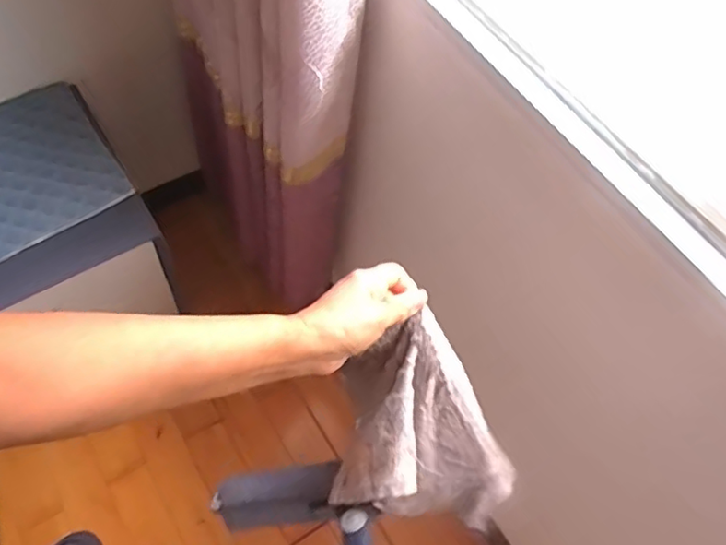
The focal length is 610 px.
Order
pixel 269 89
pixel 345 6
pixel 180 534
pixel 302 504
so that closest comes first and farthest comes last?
pixel 302 504 → pixel 345 6 → pixel 269 89 → pixel 180 534

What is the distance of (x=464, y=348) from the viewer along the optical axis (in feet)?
4.23

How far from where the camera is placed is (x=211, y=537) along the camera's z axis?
1.28 m

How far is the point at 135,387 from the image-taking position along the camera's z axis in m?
0.36

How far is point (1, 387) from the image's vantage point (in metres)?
0.32

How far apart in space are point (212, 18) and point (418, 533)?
100.1 centimetres

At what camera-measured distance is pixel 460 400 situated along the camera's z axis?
1.683 feet

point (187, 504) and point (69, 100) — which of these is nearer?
point (69, 100)

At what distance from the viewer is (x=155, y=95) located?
1.23m

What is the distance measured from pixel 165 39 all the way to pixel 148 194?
434 millimetres

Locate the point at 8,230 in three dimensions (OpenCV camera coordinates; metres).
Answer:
(-0.576, -0.069, 0.957)

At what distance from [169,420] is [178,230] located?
438 millimetres

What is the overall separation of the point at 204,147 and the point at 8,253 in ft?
1.52

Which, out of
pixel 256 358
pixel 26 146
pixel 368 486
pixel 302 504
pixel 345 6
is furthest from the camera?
pixel 26 146

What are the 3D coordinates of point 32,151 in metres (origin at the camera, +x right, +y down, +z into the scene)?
(-0.569, -0.208, 1.013)

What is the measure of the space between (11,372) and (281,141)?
0.58 m

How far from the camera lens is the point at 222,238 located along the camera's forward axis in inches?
56.32

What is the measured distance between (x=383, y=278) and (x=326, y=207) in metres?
0.55

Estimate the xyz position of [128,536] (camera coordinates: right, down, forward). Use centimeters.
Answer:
(-47.0, 52.6, 121.3)

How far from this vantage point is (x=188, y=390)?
394 millimetres

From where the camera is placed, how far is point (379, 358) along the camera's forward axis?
0.51 meters

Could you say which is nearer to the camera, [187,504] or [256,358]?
[256,358]

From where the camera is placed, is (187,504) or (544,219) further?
(187,504)
